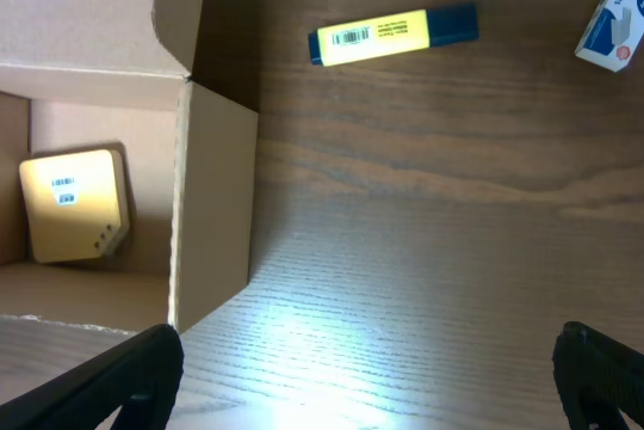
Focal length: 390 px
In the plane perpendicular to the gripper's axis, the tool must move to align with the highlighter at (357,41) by 0 in to the left and 3 in up.
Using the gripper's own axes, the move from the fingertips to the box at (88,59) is 6 in to the left, 2 in up and 5 in forward.
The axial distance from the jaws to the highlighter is 9 in.
